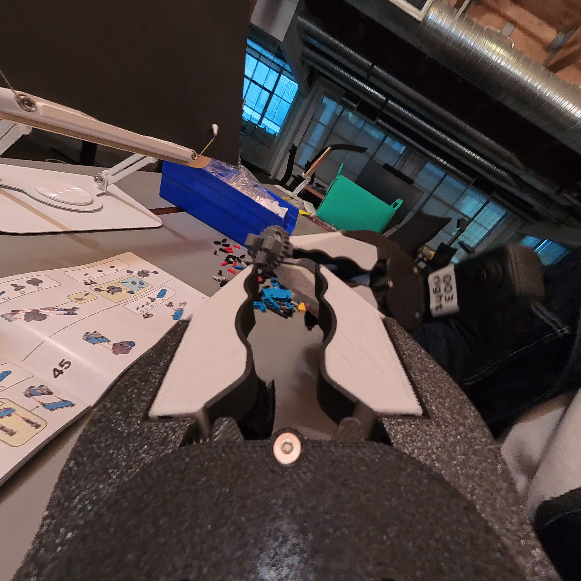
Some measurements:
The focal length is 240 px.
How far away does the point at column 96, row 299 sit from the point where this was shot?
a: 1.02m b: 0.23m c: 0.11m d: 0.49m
b: 0.23m
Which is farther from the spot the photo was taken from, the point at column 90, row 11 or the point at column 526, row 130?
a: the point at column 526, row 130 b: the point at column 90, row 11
a: the point at column 526, row 130
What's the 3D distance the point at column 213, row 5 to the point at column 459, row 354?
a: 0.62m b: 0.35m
a: 0.62m
